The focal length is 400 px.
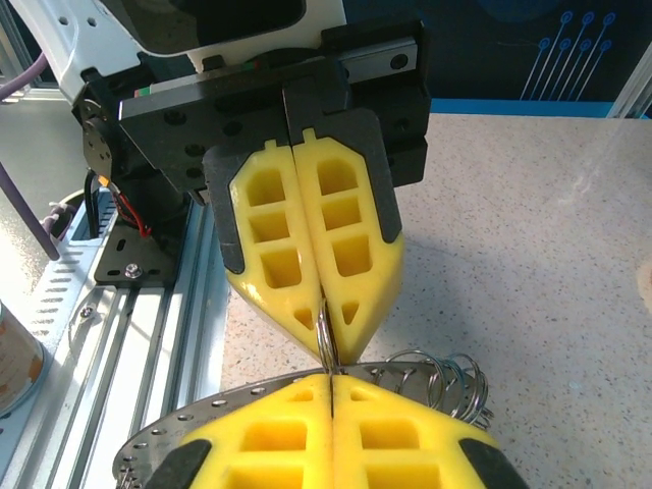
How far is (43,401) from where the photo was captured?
0.28m

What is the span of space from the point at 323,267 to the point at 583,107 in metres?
0.81

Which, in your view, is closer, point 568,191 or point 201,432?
point 201,432

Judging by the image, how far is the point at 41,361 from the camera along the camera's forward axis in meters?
0.29

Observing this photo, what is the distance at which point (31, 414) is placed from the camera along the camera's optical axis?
0.28 metres

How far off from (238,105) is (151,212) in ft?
0.94

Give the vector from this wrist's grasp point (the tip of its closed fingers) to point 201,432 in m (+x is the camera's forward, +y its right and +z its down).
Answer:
(-0.026, -0.023, -0.004)

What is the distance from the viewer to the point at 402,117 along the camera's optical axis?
147 millimetres

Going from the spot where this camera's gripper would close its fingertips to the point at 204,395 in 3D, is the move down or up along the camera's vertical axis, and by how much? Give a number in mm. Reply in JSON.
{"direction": "down", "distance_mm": 75}

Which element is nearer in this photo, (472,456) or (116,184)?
(472,456)

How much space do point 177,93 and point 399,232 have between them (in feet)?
0.27

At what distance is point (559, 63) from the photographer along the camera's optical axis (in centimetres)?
67.6

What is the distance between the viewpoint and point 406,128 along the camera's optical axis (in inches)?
5.98

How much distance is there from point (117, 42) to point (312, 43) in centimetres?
24.5

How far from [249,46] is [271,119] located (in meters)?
0.03

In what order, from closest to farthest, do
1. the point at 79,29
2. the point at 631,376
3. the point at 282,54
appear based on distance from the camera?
the point at 282,54
the point at 79,29
the point at 631,376

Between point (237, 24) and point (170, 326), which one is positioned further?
point (170, 326)

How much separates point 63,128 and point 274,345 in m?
0.45

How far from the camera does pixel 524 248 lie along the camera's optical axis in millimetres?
429

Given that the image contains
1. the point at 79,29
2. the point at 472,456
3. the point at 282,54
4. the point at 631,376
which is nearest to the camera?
the point at 472,456

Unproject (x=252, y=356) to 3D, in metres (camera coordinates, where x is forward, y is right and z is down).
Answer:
(0.317, -0.060, 0.086)

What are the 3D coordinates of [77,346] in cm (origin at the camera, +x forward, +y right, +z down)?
(31.0, -19.6, 7.7)

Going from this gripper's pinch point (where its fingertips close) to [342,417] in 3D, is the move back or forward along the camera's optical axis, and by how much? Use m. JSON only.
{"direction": "back", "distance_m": 0.023}

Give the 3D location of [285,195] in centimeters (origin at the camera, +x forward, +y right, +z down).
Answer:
(11.4, -1.2, -1.5)

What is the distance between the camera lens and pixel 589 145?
601mm

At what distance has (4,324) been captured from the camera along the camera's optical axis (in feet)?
0.83

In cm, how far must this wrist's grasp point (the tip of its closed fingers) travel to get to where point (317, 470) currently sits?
3.7
